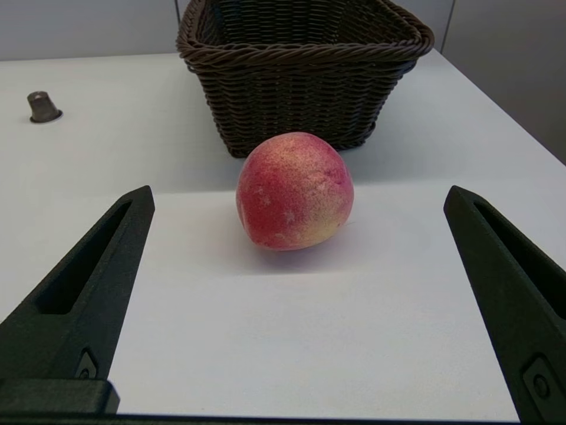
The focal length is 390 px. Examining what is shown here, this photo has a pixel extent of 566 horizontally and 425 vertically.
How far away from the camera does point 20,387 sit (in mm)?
56

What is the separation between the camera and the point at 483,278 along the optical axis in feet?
0.37

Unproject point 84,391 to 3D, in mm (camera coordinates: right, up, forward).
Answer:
(-33, -30, 58)

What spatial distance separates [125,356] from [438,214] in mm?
289

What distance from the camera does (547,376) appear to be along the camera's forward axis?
0.282 feet

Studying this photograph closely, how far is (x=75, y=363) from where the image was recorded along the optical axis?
0.231 ft

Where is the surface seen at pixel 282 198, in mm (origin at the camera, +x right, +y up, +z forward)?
(-1, 9, 259)

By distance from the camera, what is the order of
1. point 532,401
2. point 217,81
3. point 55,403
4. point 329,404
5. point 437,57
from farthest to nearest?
point 437,57 > point 217,81 > point 329,404 > point 532,401 > point 55,403

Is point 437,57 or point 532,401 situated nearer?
point 532,401

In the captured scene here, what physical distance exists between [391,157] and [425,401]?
0.27m

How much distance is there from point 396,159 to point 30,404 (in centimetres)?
41.6

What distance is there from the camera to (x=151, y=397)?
20.9 centimetres

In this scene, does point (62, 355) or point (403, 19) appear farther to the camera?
point (403, 19)

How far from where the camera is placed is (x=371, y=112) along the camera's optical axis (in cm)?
38.8

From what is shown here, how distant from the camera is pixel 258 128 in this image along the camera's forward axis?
37.5 cm

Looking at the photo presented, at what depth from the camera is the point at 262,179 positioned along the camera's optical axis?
0.860ft
